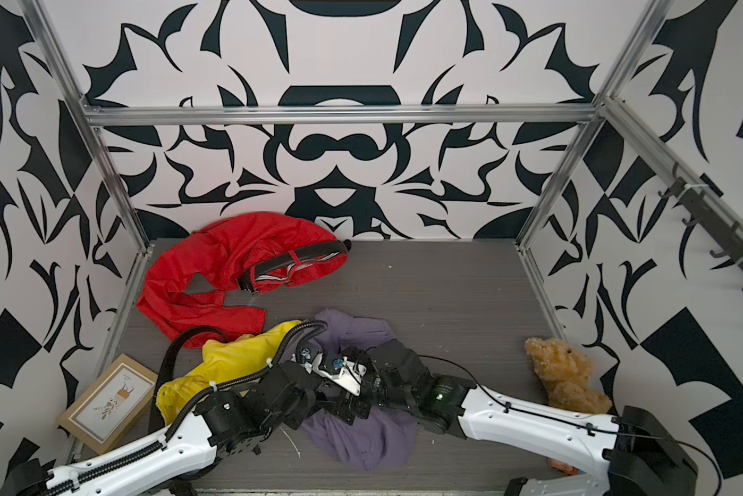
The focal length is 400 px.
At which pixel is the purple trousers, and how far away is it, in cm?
(384, 437), 79.1 cm
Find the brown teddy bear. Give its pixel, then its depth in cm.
(564, 371), 87.7 cm
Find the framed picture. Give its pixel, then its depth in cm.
(107, 406), 89.5 cm
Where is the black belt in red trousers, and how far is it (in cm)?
(246, 281), 103.1 cm
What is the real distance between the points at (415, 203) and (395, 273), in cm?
21.0
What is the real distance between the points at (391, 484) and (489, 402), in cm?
35.8
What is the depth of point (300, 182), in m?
1.113
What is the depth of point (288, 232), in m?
1.106
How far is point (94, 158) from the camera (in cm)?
101.3
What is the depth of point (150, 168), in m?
1.071
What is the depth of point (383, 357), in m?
0.618
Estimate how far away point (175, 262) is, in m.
1.019
